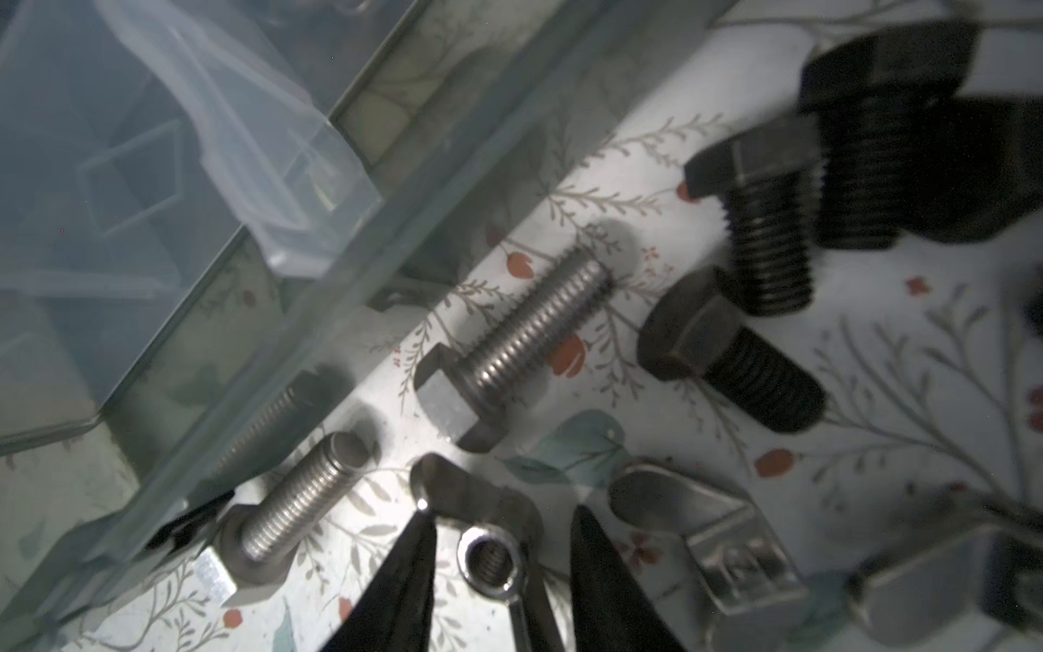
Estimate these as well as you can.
### Is the strip of image to the left of the silver screw at (316, 483) wider than the strip to its right?
No.

### If you faced the camera, which of your ears, left or right, would be farther from the silver screw at (316, 483)?
Left.

